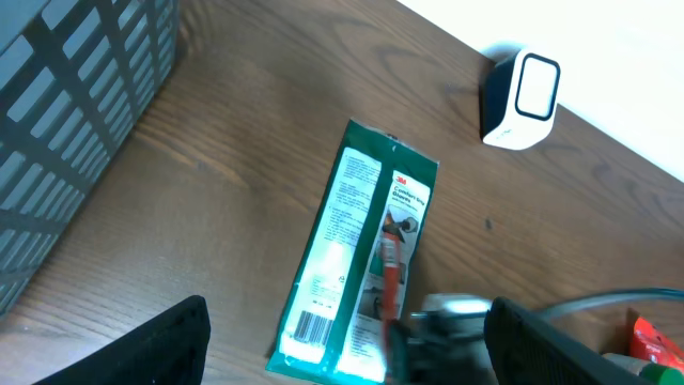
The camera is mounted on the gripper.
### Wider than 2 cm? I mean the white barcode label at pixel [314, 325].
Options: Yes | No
Yes

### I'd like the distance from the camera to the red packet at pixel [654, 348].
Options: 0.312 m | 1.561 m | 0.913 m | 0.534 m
0.534 m

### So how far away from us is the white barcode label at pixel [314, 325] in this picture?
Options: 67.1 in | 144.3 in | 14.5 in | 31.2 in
14.5 in

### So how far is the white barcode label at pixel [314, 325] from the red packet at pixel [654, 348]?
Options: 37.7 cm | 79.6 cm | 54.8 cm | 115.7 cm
54.8 cm

